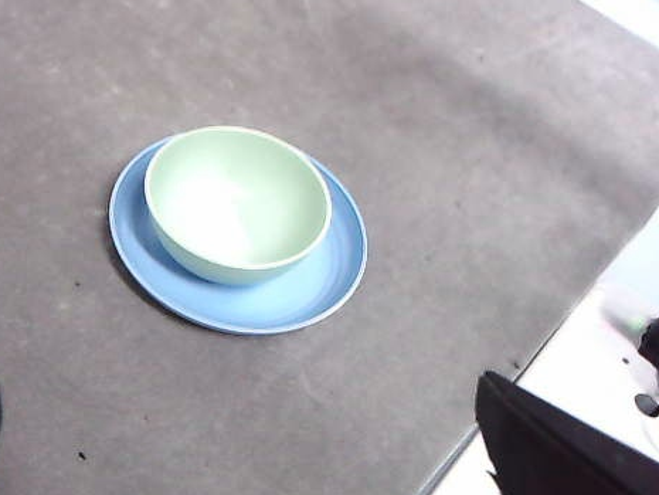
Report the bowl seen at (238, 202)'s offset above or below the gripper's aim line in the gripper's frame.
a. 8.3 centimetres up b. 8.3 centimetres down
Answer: b.
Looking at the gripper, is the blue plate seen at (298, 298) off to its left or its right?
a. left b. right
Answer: b.
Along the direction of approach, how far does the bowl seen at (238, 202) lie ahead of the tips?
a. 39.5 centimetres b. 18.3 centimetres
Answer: a.
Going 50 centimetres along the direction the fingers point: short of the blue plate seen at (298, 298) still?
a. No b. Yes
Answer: a.
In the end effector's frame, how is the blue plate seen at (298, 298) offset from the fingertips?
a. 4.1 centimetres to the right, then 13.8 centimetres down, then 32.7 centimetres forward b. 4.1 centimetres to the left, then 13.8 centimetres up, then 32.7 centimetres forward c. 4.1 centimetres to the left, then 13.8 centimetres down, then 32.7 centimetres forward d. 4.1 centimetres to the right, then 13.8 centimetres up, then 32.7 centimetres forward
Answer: a.
